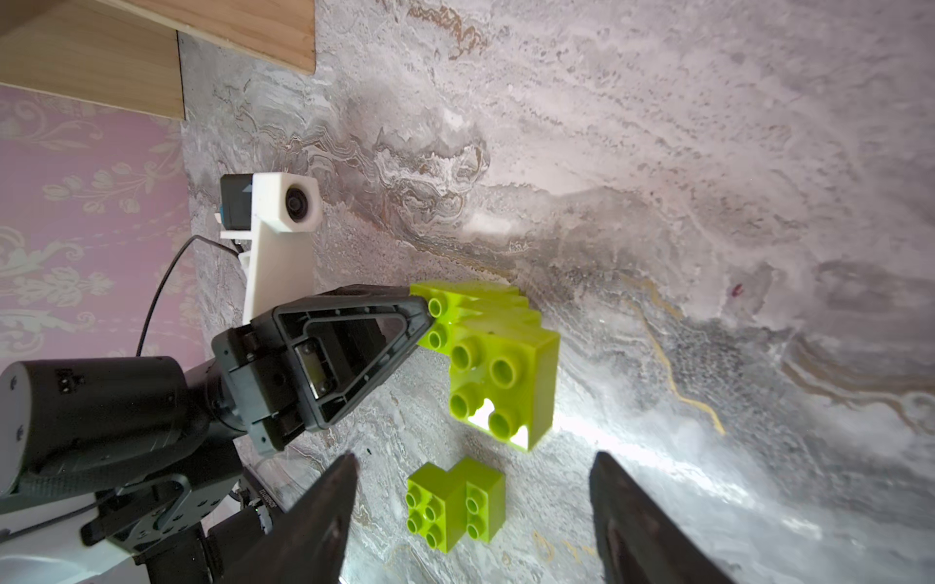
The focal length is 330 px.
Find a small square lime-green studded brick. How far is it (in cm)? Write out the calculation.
Location: (436, 520)
Endpoints: (408, 508), (465, 508)
Apparent size = 465 - 408 = 57 px
Actual size ≈ 3.4 cm
Distance from the camera = focal length * actual size / apparent size = 330 * 3.4 / 57 = 19.7 cm
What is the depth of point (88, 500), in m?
0.200
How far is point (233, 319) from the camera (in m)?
0.475
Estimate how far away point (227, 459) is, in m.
0.238
